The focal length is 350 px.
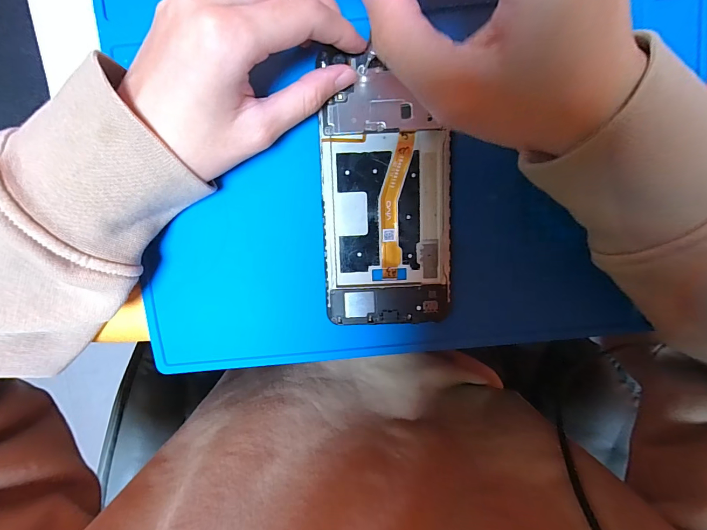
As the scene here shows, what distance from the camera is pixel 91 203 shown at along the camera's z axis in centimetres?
14.6

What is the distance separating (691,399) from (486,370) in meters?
0.213

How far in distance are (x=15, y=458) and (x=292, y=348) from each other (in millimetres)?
188

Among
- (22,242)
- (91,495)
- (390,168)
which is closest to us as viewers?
(22,242)

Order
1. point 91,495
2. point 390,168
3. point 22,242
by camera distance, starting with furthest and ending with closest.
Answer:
point 91,495, point 390,168, point 22,242

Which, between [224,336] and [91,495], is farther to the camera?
[91,495]

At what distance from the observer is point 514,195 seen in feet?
0.679

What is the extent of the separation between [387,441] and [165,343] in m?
0.216

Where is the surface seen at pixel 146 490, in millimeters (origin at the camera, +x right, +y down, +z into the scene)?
(-134, 145, 215)

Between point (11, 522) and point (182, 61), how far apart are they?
10.43 inches

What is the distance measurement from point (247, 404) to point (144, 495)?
0.083m

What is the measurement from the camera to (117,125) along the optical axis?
138 millimetres

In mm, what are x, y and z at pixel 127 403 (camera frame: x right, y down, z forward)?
(-267, 163, 394)

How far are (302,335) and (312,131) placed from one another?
0.118 metres

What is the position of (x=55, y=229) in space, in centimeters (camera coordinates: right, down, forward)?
(-13.0, -1.6, 14.4)

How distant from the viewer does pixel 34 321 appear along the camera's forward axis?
15.8cm

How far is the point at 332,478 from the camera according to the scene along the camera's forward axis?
0.257 meters

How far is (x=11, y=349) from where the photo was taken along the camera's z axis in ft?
0.554

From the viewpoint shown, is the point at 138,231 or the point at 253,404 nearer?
the point at 138,231

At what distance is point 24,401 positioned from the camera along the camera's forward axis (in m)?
0.238

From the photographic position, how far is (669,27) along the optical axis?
198 millimetres

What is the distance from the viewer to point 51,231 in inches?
5.62
